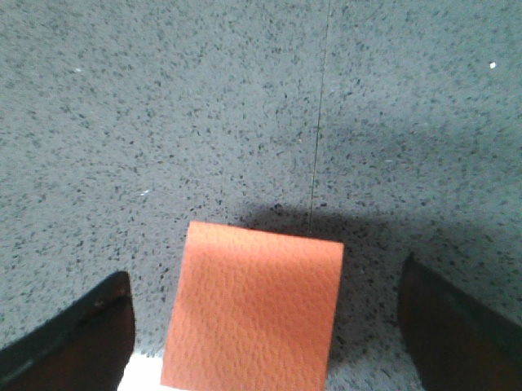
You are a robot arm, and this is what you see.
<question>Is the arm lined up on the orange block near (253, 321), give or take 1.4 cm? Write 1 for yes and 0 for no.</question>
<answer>0</answer>
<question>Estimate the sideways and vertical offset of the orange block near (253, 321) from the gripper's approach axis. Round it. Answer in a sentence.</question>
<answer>The gripper should go 1 cm to the left and 3 cm down.</answer>
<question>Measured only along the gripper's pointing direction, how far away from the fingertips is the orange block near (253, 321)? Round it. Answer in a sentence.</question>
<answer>The approach-axis offset between the TCP and the orange block near (253, 321) is 2 cm.</answer>
